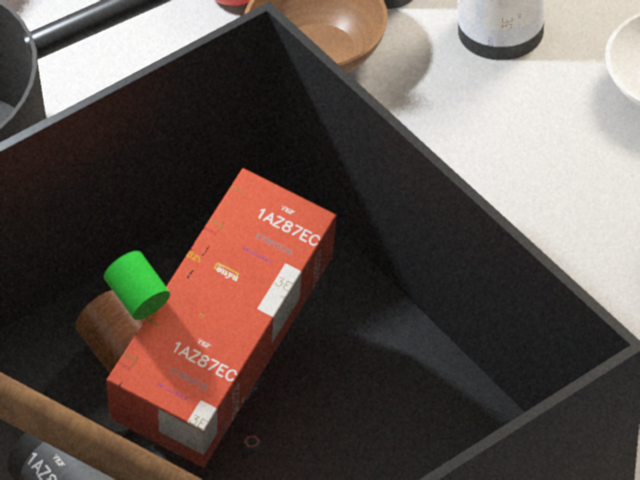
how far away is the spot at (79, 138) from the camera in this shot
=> 5.3 ft.
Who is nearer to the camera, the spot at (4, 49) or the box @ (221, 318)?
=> The box @ (221, 318).
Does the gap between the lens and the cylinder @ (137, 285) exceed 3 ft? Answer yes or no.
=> Yes.
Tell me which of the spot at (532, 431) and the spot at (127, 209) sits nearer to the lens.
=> The spot at (532, 431).
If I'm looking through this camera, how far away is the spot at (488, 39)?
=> 6.0 ft.
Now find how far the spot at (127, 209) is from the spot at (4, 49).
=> 0.6 ft.
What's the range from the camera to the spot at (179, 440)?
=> 5.1 ft.
